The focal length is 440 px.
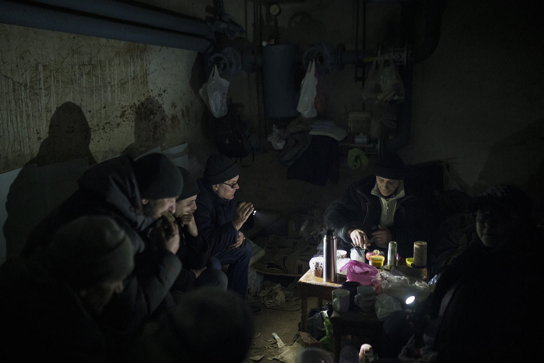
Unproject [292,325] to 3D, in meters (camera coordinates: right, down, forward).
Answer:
(0.21, 1.46, 4.43)

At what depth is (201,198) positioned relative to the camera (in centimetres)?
415

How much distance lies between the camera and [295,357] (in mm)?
3258

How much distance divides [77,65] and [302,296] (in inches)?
107

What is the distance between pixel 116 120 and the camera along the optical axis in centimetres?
428

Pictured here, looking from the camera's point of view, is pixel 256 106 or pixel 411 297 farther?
pixel 256 106

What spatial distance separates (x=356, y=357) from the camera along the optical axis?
120 inches

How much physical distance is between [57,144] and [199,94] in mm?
2395

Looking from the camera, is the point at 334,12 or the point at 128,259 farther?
the point at 334,12

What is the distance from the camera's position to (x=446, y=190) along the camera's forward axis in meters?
5.19

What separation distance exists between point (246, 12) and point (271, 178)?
2343 mm

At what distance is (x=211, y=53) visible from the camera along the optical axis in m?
5.54

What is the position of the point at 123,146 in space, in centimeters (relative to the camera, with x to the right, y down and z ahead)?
(-150, -35, 441)

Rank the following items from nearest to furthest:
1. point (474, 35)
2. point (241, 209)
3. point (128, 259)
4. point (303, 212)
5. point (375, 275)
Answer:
point (128, 259)
point (375, 275)
point (241, 209)
point (474, 35)
point (303, 212)

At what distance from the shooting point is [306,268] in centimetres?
519

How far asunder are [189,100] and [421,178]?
2998 mm

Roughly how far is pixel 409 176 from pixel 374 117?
993 mm

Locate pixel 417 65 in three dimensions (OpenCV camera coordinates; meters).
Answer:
(1.81, -1.45, 5.44)

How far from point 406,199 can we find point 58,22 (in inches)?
134

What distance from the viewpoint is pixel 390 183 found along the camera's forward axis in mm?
4223

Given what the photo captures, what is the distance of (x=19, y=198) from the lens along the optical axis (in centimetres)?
325

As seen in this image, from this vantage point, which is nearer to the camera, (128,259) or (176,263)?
(128,259)

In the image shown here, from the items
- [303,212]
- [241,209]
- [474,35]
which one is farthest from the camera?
[303,212]
